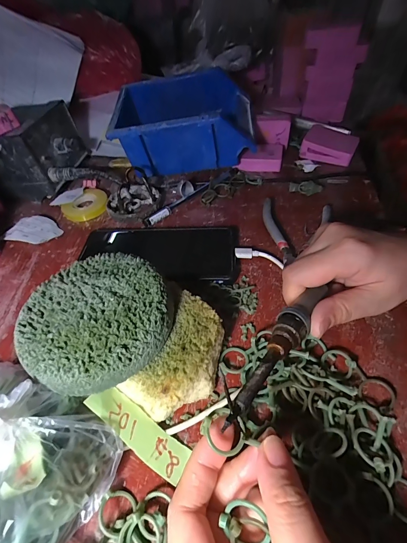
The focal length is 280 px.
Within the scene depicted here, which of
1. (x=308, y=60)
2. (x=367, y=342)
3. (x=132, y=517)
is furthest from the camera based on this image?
(x=308, y=60)

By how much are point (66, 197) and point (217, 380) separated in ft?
1.019

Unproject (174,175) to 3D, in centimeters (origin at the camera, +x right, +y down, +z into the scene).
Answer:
(-4.0, -13.6, 40.1)

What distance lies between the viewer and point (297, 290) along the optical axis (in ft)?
0.681

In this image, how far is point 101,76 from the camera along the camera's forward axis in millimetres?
425

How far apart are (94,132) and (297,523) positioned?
522mm

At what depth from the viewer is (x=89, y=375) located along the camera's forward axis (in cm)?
16.4

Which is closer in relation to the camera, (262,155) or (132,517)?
(132,517)

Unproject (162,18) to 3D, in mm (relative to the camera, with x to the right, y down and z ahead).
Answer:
(-70, -438, 493)

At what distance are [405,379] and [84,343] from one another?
0.737 ft

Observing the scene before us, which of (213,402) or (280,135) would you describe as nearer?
(213,402)

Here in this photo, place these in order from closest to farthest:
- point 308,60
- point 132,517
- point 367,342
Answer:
point 132,517 < point 367,342 < point 308,60

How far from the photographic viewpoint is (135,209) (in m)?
0.361

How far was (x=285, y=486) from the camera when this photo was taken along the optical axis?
125 millimetres

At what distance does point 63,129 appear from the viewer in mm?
393

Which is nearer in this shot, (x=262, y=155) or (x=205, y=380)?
(x=205, y=380)

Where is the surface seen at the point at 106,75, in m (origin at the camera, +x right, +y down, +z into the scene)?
(-0.144, -0.290, 0.422)

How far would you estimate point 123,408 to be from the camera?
0.605 ft

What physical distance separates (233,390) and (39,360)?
0.429ft

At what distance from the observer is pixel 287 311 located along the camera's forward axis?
188mm

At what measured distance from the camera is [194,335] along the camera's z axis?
0.644ft

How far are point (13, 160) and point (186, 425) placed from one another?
1.174ft
